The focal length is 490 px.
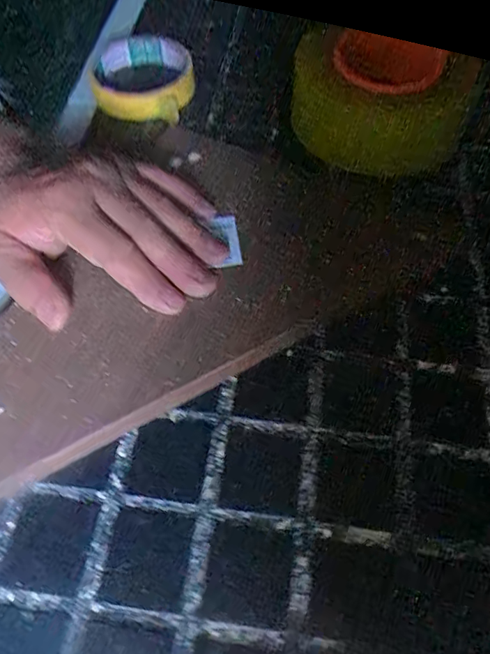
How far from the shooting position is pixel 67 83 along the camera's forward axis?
1.366 feet

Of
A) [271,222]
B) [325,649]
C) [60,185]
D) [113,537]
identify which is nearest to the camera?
[325,649]

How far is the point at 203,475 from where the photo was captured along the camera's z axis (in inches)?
10.32

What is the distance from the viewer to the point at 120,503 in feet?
0.841

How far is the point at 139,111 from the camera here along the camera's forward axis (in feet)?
1.329

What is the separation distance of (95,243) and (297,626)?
0.222 m

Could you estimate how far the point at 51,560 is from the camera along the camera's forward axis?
24.4 centimetres

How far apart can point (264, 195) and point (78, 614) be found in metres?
0.309

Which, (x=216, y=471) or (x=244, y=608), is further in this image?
(x=216, y=471)

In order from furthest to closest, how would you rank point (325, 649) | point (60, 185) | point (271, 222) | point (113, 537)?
1. point (271, 222)
2. point (60, 185)
3. point (113, 537)
4. point (325, 649)

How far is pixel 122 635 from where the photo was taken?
227 millimetres

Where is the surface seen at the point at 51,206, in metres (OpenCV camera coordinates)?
(-0.108, -0.067, 0.277)

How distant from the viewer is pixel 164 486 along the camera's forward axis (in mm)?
261

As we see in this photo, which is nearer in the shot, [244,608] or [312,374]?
[244,608]

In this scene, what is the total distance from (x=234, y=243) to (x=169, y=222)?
0.141ft

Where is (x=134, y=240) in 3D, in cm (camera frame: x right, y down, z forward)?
(-6.5, -5.0, 28.8)

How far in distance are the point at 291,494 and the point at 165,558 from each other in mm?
70

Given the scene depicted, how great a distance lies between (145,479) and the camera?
0.263 m

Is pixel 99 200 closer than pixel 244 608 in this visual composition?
No

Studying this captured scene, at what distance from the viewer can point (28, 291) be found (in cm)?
28.1

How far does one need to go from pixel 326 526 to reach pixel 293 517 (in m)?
0.017

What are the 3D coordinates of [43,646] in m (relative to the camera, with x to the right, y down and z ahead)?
(-0.092, 0.146, 0.225)

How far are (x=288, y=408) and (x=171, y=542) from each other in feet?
0.354
